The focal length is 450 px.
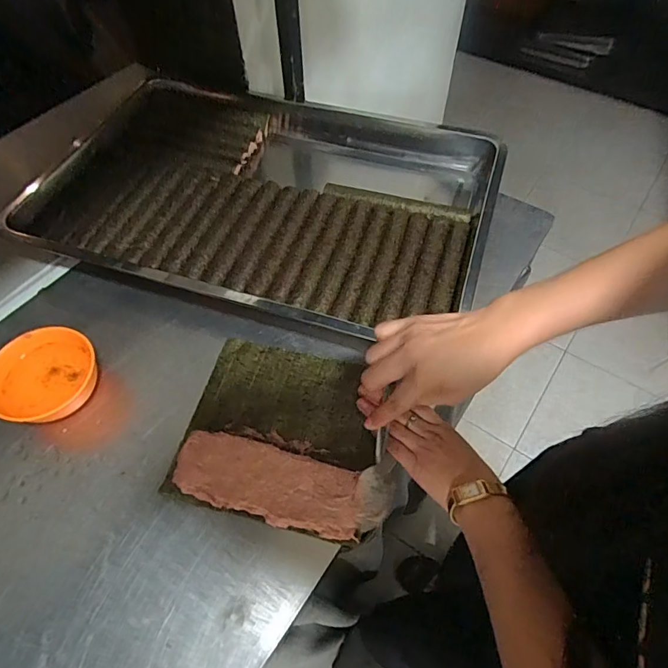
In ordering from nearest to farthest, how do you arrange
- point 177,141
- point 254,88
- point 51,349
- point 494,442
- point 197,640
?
1. point 197,640
2. point 51,349
3. point 177,141
4. point 254,88
5. point 494,442

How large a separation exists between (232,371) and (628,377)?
124.1cm

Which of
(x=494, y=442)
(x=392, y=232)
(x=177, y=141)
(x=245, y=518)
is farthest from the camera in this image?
(x=494, y=442)

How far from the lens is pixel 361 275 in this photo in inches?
21.13

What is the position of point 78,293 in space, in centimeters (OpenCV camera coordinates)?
(-31.8, -5.0, 56.5)

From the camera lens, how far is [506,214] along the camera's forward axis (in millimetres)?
634

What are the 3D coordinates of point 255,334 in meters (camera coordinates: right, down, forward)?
(-0.092, 0.001, 0.530)

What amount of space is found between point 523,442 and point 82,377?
116.5 centimetres

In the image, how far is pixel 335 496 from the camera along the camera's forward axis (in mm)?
411

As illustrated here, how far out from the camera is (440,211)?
0.599 meters

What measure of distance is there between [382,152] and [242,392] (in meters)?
0.440

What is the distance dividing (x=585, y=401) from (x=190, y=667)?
128.2 cm

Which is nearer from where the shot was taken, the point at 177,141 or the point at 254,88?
the point at 177,141

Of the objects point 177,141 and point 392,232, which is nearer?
point 392,232

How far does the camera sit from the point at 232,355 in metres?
0.512

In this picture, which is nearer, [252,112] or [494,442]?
[252,112]

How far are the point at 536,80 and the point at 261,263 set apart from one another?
2471 millimetres

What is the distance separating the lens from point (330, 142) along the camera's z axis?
721mm

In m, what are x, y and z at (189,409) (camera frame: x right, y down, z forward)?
(-0.155, 0.081, 0.477)

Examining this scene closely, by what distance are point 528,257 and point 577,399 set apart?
907 millimetres

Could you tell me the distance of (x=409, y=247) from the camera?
1.838 ft

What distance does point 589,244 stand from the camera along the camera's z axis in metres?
1.746

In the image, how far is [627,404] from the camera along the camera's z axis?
4.170 feet
